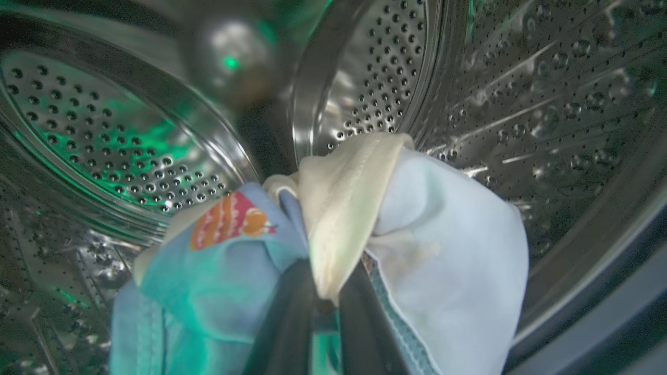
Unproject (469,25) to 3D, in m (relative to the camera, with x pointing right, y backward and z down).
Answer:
(0.157, -0.280, -0.175)

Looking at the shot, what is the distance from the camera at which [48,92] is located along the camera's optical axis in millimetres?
235

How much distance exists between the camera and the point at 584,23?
0.181 meters

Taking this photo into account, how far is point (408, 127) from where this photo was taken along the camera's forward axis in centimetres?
36.3

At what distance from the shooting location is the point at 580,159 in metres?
0.194

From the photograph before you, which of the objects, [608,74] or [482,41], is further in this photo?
[482,41]

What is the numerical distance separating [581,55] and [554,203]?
12.1cm

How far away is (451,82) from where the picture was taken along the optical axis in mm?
317

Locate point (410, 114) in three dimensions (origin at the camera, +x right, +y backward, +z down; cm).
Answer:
(11.2, -35.5, -9.2)

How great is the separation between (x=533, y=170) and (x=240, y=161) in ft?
1.081

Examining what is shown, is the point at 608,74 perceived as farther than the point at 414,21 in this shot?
No

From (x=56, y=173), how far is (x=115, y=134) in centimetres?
7.6

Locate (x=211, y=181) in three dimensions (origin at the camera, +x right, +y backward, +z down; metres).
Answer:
(-0.161, -0.342, 0.002)

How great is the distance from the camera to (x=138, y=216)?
12.62 inches

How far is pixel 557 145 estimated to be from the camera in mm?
211

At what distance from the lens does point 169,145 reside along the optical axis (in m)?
0.306

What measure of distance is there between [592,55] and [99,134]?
1.526 feet

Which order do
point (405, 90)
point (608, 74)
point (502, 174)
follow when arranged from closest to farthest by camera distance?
point (608, 74)
point (502, 174)
point (405, 90)

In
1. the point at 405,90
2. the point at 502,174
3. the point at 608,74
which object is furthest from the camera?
the point at 405,90

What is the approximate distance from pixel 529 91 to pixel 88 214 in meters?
0.484

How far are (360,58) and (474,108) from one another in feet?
0.490

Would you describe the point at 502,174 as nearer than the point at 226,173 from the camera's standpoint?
Yes

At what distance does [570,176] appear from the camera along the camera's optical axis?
200mm
